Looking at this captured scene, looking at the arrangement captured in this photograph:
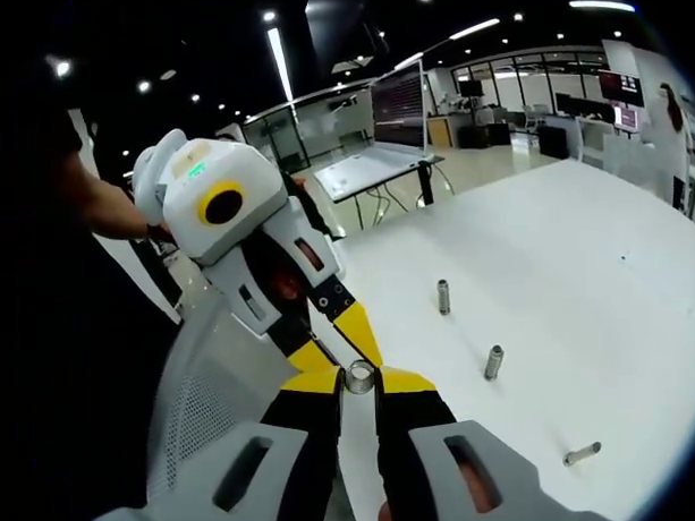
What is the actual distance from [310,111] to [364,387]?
251.74 inches

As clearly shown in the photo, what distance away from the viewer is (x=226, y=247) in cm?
14.3

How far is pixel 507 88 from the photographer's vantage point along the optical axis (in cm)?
336.6

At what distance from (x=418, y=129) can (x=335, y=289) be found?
1.644 ft

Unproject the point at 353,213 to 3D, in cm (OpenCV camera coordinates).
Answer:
(6.6, -56.0, 281.9)

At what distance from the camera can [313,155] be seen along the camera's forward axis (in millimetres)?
5617

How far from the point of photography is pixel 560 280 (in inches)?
10.79

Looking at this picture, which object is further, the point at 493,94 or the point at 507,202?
the point at 493,94

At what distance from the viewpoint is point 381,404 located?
77 mm

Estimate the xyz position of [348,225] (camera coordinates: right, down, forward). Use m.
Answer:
(0.012, -0.373, 2.574)

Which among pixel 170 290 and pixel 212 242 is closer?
pixel 212 242

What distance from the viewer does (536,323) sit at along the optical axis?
243mm

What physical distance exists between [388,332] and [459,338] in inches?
4.08

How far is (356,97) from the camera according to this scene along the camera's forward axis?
198.52 inches

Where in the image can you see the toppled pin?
(582, 452)

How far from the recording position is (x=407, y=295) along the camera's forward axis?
0.385m

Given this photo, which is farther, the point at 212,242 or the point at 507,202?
the point at 507,202

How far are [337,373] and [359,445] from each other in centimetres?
18.2
